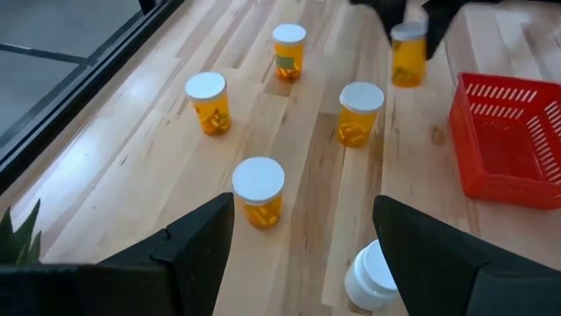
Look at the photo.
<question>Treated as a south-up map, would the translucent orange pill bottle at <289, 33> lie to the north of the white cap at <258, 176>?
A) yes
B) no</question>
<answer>B)</answer>
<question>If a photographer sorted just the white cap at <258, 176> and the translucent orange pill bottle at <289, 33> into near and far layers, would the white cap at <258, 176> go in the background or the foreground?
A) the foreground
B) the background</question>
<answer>A)</answer>
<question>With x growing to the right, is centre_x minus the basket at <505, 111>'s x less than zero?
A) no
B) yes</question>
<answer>B)</answer>
